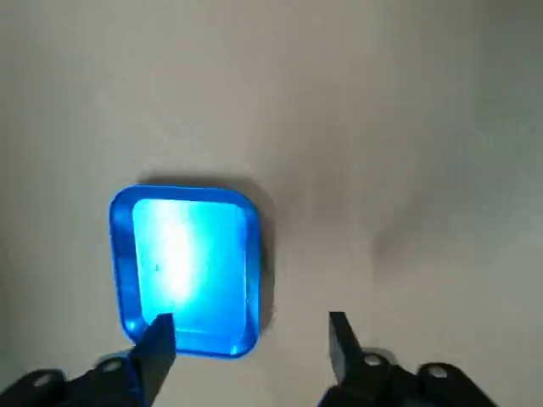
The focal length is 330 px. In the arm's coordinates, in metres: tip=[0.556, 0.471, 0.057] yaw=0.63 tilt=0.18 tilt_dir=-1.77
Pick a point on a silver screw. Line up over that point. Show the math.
Silver screw: at (372, 359)
Going straight down, the gripper lands at: (269, 273)
Error right in the picture ~ 0.046 m
Error up in the picture ~ 0.020 m, after correcting for the viewing angle (in raw pixels, the point is below the landing spot)
Picture right, in the arm's axes = (cos(yaw), sin(yaw)) = (cos(0.63), sin(0.63)) = (0.808, 0.589)
Picture up, in the arm's axes = (-sin(yaw), cos(yaw)) = (-0.589, 0.808)
Move = error right * picture right + error up * picture up = 0.046 * (0.808, 0.589) + 0.020 * (-0.589, 0.808) = (0.025, 0.043) m
Target = tip + move = (0.556, 0.471) + (0.025, 0.043) = (0.581, 0.514) m
Length of the move = sqrt(0.025**2 + 0.043**2) = 0.050 m
Already lined up (within 0.02 m)? 0.050 >= 0.02, so no
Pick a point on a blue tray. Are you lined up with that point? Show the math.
Blue tray: at (185, 243)
Going straight down, the gripper lands at: (269, 273)
Error right in the picture ~ -0.053 m
Error up in the picture ~ 0.019 m
Picture right, in the arm's axes = (cos(yaw), sin(yaw)) = (cos(0.63), sin(0.63)) = (0.808, 0.589)
Picture up, in the arm's axes = (-sin(yaw), cos(yaw)) = (-0.589, 0.808)
Move = error right * picture right + error up * picture up = -0.053 * (0.808, 0.589) + 0.019 * (-0.589, 0.808) = (-0.054, -0.016) m
Target = tip + move = (0.556, 0.471) + (-0.054, -0.016) = (0.502, 0.455) m
Length of the move = sqrt((-0.054)**2 + (-0.016)**2) = 0.056 m
Lined up (within 0.02 m)? 0.056 >= 0.02, so no
